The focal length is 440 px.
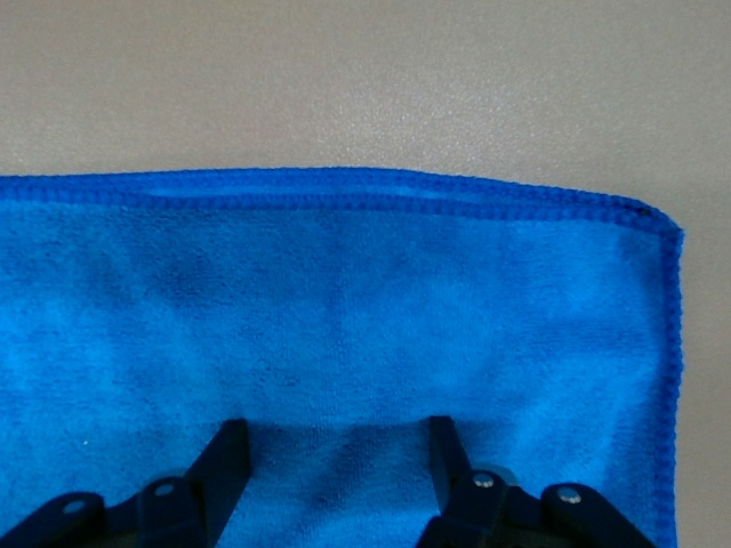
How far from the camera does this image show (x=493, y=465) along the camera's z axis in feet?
0.50

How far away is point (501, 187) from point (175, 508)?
0.12m

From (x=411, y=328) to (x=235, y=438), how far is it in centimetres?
6.7

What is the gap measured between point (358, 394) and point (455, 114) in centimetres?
9.6

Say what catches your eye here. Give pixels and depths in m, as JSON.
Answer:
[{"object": "towel", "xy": [344, 284], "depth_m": 0.142}]

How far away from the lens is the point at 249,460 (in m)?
0.15

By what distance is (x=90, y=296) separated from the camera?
141mm

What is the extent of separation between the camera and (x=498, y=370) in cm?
14.7

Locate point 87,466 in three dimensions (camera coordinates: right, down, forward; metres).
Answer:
(-0.096, 0.065, 0.150)

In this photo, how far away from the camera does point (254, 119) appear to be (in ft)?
0.45

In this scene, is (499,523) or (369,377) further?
(369,377)

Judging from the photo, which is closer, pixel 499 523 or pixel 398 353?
pixel 499 523

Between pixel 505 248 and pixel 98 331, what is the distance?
134mm

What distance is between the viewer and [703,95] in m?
0.14

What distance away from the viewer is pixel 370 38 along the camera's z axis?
0.13 meters

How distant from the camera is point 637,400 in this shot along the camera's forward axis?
0.495ft

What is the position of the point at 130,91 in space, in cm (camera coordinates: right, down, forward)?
(-7.3, -5.7, 13.5)
